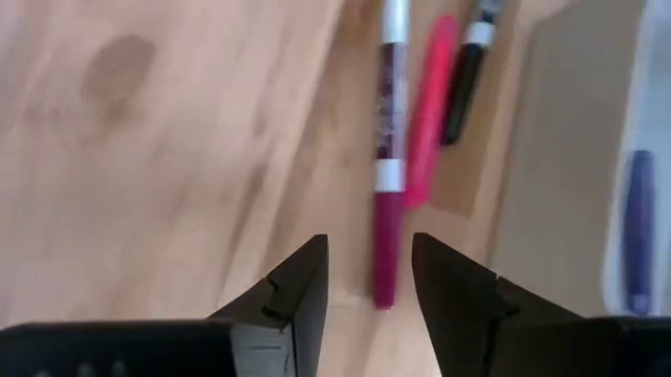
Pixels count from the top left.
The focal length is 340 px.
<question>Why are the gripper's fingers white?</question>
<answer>The gripper's fingers are not white; they are black.</answer>
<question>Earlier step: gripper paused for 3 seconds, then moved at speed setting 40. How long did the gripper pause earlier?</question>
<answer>3 seconds</answer>
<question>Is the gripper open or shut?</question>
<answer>The gripper is open, with a gap between its fingers.</answer>
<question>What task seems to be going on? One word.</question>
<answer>Sorting</answer>
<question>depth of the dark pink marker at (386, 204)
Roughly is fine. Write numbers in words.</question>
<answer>Thirteen centimetres</answer>
